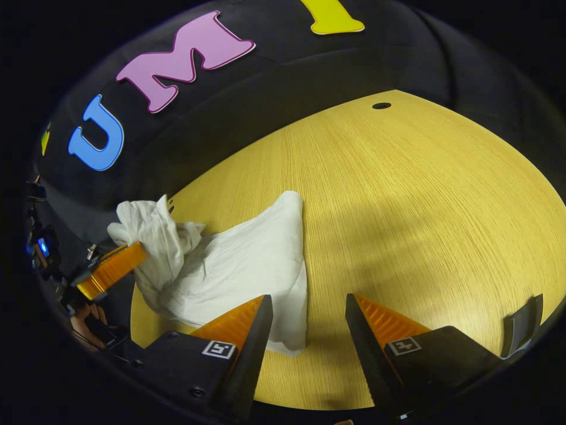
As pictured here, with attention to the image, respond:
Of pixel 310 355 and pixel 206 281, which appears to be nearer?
pixel 310 355

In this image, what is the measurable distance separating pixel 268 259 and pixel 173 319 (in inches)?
9.54

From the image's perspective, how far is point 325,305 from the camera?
174mm

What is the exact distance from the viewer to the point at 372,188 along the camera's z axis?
23.9cm

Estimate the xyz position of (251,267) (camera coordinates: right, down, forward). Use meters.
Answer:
(-0.043, 0.082, 0.238)

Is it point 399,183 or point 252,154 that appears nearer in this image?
point 399,183

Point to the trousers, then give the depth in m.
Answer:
(251,260), 0.248 m

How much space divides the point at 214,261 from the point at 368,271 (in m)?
0.241

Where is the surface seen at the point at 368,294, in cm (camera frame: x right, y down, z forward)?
(8.3, 9.3, 15.7)

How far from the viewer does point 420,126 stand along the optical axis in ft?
0.883

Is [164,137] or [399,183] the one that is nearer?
[399,183]

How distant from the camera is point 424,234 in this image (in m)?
0.159

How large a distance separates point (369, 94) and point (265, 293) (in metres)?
0.650

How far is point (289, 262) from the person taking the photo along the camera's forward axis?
0.216 meters

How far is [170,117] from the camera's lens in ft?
1.418

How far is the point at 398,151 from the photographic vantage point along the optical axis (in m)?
0.256

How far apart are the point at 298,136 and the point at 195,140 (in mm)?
339

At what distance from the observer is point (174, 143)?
20.52 inches
